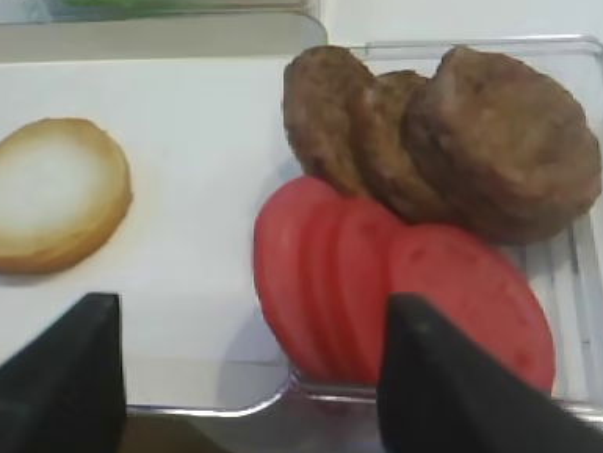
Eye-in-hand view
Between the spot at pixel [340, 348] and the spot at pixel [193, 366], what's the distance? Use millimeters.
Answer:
roughly 90mm
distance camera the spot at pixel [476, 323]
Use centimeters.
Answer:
roughly 31.0cm
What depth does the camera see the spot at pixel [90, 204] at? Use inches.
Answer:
roughly 15.0in
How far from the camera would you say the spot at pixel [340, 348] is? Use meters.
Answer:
roughly 0.280m
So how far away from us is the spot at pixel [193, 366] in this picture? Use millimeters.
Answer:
roughly 342mm
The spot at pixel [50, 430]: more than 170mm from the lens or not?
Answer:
no
